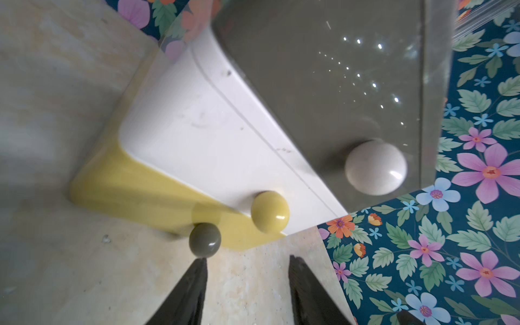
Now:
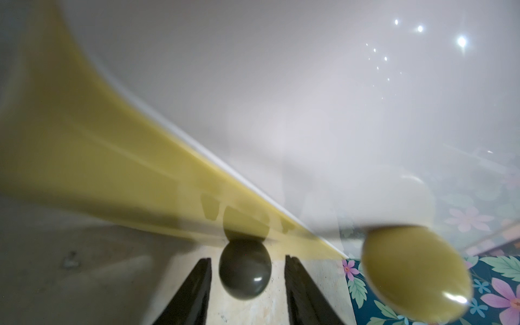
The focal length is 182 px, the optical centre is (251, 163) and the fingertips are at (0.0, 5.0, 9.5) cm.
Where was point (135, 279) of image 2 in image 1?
[139, 252]
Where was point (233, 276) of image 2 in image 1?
[196, 244]
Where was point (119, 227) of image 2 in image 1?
[129, 223]
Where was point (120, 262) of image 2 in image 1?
[130, 242]
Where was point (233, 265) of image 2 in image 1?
[196, 237]
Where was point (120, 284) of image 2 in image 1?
[132, 254]
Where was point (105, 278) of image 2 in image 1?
[123, 250]
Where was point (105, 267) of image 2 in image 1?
[123, 243]
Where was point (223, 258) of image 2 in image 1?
[191, 235]
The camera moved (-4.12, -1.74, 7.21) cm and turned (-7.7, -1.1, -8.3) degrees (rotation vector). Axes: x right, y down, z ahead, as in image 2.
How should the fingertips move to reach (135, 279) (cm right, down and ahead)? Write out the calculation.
Same point in image 1: (139, 252)
Lens distortion: small
Corrected for the turn = (139, 252) rotated by (7.7, 1.1, 8.3) degrees = (140, 207)
Parallax in y = 207 - 279 = -72 px
Pixels from centre = 207 - 163 = 44 px
Depth = (focal length × move down - pixels from centre × move ahead) / parallax = (182 × (-1.74) - 44 × 7.21) / (-72) = (-316.68 - 317.24) / (-72) = -633.92 / (-72) = 8.8 cm
Right of the camera ≈ -5.6 cm
Down from the camera ≈ 5.3 cm
Offset = (right, down, depth) - fingertips = (-5.6, 5.3, 8.8) - (0.0, 5.0, 9.5) = (-5.6, 0.3, -0.7) cm
Between the fingers? no
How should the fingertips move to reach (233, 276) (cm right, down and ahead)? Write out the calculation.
Same point in image 1: (196, 244)
Lens distortion: small
Corrected for the turn = (196, 244) rotated by (7.7, 1.1, 8.3) degrees = (193, 208)
Parallax in y = 208 - 276 = -68 px
Pixels from centre = 208 - 163 = 45 px
Depth = (focal length × move down - pixels from centre × move ahead) / parallax = (182 × (-1.74) - 45 × 7.21) / (-68) = (-316.68 - 324.45) / (-68) = -641.13 / (-68) = 9.4 cm
Right of the camera ≈ -0.9 cm
Down from the camera ≈ 5.5 cm
Offset = (right, down, depth) - fingertips = (-0.9, 5.5, 9.4) - (0.0, 5.0, 9.5) = (-0.9, 0.5, -0.1) cm
Between the fingers? yes
